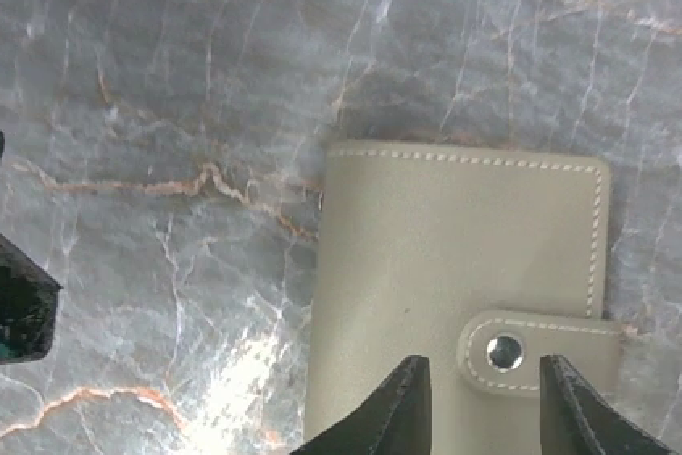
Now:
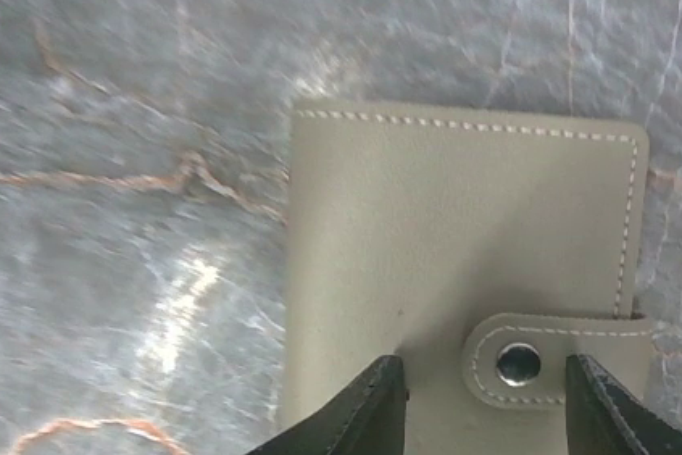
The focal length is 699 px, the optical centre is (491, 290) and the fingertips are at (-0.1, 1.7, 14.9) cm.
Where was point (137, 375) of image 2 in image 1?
[150, 348]
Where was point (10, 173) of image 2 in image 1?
[64, 182]
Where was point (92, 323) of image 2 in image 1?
[116, 304]
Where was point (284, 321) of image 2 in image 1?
[278, 302]
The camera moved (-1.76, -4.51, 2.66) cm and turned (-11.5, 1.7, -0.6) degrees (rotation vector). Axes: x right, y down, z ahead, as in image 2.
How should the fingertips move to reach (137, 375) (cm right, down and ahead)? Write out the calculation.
Match in image 1: (150, 348)
Lens distortion: small
With the camera's turn undone = (150, 348) rotated by (11.5, -1.7, 0.6) degrees = (123, 203)
Shift in y = 203 − 375 = -172 px
Pixels from centre = 203 − 290 = -87 px
Depth = (focal length × move down − pixels from centre × move ahead) / shift = (699 × (-4.51) − (-87) × 2.66) / (-172) = (-3152.49 − (-231.42)) / (-172) = -2921.07 / (-172) = 17.0 cm
Right of the camera = (x − centre x) × depth / focal length = (137 − 491) × 17.0 / 699 = -8.6 cm
Down from the camera = (y − centre y) × depth / focal length = (375 − 290) × 17.0 / 699 = 2.1 cm
Offset = (right, down, depth) − fingertips = (-8.6, 2.1, 17.0) − (-0.1, 1.7, 14.9) = (-8.5, 0.4, 2.1) cm
Would closing now pinch that exact spot? no
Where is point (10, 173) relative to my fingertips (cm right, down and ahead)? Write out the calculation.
Match in image 1: (64, 182)
Lens distortion: small
With the camera's turn undone = (64, 182) rotated by (11.5, -1.7, 0.6) degrees = (12, 23)
Shift in y = 23 − 173 = -150 px
Pixels from centre = 23 − 290 = -267 px
Depth = (focal length × move down − pixels from centre × move ahead) / shift = (699 × (-4.51) − (-267) × 2.66) / (-150) = (-3152.49 − (-710.22)) / (-150) = -2442.27 / (-150) = 16.3 cm
Right of the camera ≈ -11.4 cm
Down from the camera ≈ -2.8 cm
Offset = (right, down, depth) − fingertips = (-11.4, -2.8, 16.3) − (-0.1, 1.7, 14.9) = (-11.3, -4.5, 1.4) cm
Would closing now pinch that exact spot? no
